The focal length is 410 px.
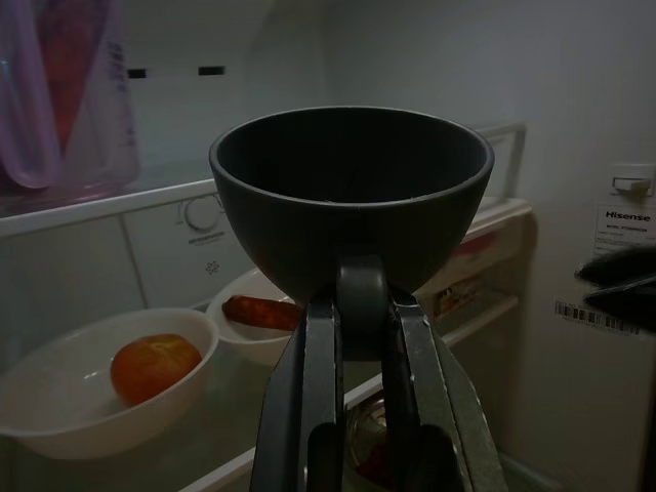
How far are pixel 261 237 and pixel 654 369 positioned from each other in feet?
1.371

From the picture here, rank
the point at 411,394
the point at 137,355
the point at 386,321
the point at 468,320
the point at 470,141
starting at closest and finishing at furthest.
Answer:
the point at 411,394 → the point at 386,321 → the point at 470,141 → the point at 137,355 → the point at 468,320

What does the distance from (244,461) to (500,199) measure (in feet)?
1.148

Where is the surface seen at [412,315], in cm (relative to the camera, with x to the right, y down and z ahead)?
(1.8, 1.4, 8.7)

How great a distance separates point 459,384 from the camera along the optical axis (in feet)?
0.237

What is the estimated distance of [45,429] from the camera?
26.1 cm

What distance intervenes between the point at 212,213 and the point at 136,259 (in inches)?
4.32

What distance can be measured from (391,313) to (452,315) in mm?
353

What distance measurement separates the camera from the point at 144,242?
494 mm

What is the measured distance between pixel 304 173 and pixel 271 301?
23.8cm

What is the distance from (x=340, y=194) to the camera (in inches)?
7.64

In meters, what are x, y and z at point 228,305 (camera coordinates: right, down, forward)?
(-0.097, 0.057, 0.397)

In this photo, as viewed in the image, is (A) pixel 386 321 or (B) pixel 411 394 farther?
(A) pixel 386 321

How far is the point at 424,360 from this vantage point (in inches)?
2.95

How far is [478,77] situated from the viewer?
44.1 centimetres

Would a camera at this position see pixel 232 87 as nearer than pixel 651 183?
No

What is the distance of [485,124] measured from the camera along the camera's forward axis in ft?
1.464

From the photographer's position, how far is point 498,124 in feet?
1.418

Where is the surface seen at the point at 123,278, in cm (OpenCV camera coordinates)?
(-24.3, 3.7, 48.4)

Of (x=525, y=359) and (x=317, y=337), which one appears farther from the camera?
(x=525, y=359)

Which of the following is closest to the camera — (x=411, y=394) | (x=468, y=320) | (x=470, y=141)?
(x=411, y=394)

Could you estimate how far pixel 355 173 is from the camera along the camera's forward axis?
190mm

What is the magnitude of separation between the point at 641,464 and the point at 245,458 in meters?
0.390
